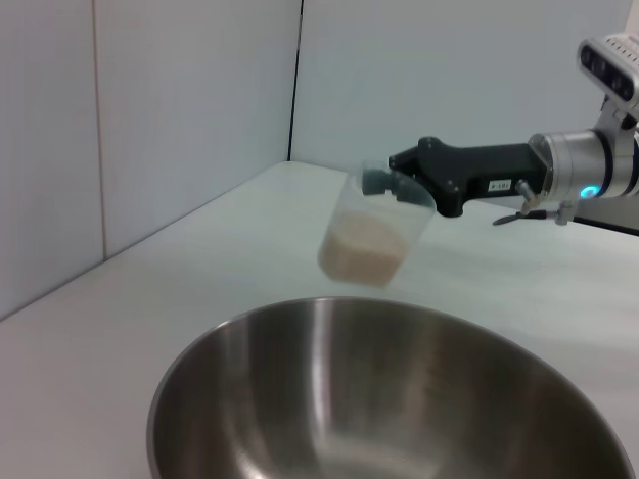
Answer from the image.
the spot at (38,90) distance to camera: 464 mm
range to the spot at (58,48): 472 mm
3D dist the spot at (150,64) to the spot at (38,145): 148 mm
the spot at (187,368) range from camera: 314 mm
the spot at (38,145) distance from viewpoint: 476 mm
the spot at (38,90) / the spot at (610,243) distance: 641 mm
